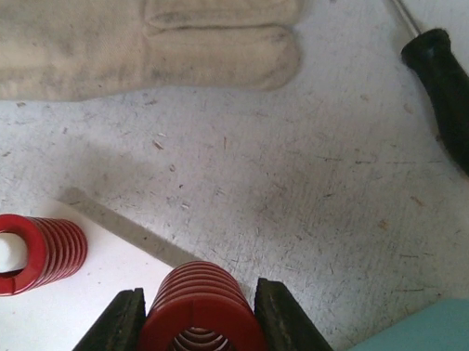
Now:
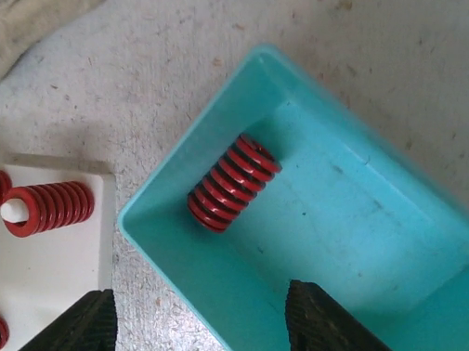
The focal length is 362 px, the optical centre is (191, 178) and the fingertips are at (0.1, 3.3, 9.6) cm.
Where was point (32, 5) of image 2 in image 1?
[194, 44]
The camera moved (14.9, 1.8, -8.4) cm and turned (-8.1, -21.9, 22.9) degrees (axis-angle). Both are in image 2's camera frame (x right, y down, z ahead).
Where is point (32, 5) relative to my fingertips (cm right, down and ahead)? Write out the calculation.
In image 1: (194, 44)
Lens distortion: small
With the camera's turn undone = (194, 44) rotated by (8.1, 21.9, -22.9) degrees = (269, -44)
Disparity in x = 269 − 32 = 237 px
Pixels from centre = 269 − 191 = 78 px
Depth = (focal length × move right − pixels from centre × move ahead) / disparity = (362 × 14.9 − 78 × (-8.4)) / 237 = (5393.8 − (-655.2)) / 237 = 6049 / 237 = 25.5 cm
Right of the camera ≈ -11.4 cm
Down from the camera ≈ -12.4 cm
From the fingertips = (right, down, depth) − fingertips = (-11.4, -12.4, 25.5) − (0.1, 3.3, 9.6) = (-11.5, -15.7, 15.9) cm
If I closed now, would that point be between the fingertips? no
